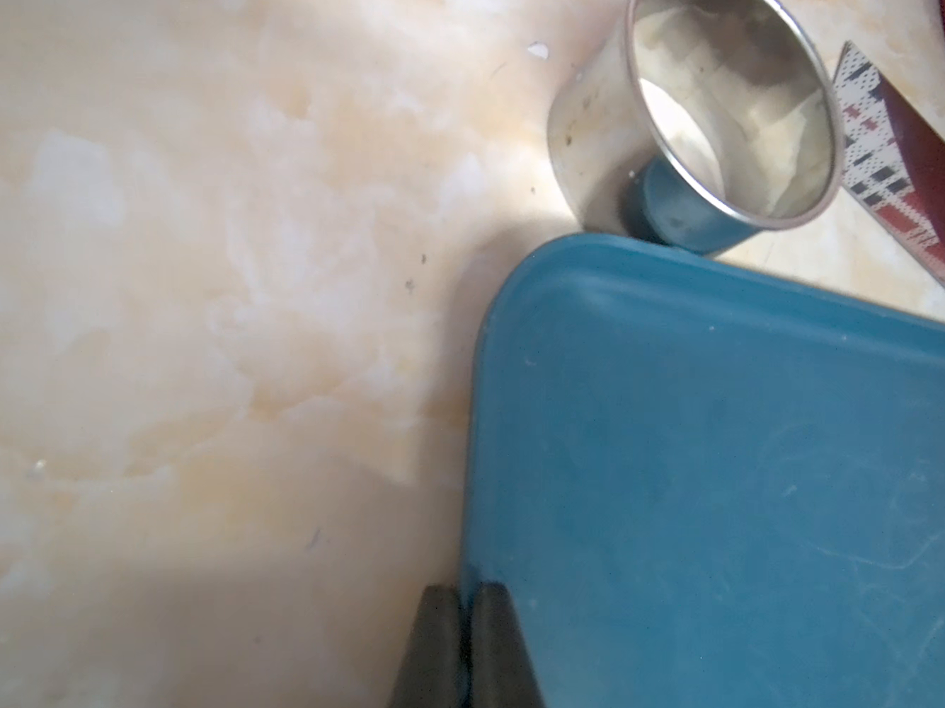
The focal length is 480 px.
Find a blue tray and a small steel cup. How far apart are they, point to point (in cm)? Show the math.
Blue tray: at (793, 493), depth ~ 13.4 cm
Small steel cup: at (703, 92), depth ~ 15.1 cm
Offset in the image plane ~ 11.5 cm
Depth offset = 15.1 - 13.4 = 1.7 cm
Distance = sqrt(offset in the image plane**2 + depth offset**2) = sqrt(11.5**2 + 1.7**2) = 11.6 cm
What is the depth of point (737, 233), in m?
0.116
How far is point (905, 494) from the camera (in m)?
0.150
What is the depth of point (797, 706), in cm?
12.0
